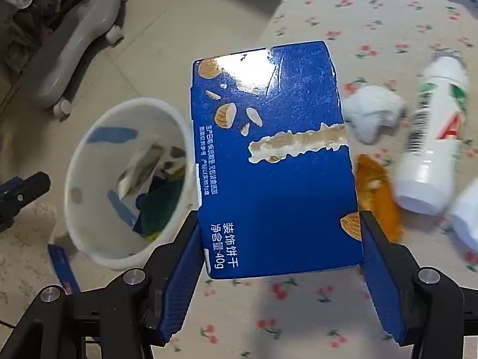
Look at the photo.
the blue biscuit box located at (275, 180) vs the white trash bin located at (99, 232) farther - the white trash bin
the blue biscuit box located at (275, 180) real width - 6 centimetres
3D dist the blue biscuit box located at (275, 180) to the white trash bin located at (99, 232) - 31 centimetres
